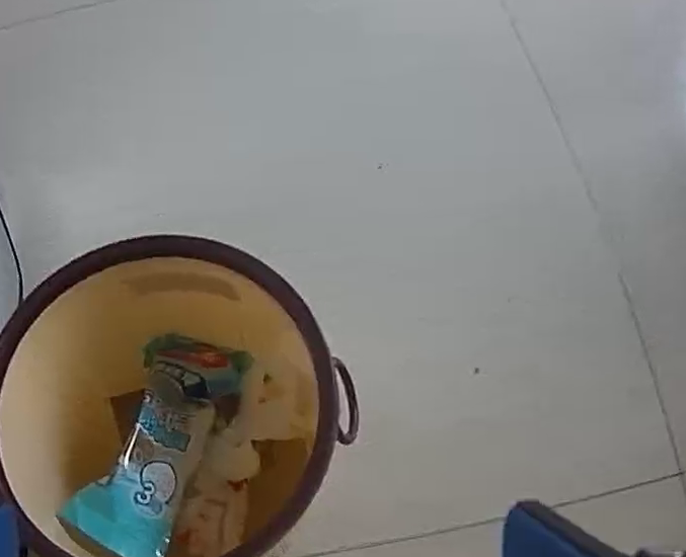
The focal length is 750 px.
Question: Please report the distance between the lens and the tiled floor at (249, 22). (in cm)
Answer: 99.7 cm.

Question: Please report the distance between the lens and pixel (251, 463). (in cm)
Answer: 61.7 cm.

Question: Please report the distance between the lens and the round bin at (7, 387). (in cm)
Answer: 50.5 cm.

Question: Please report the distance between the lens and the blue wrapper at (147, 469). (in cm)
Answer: 52.8 cm.

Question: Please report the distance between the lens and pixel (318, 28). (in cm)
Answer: 98.8 cm.

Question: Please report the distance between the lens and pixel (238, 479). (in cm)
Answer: 61.5 cm.

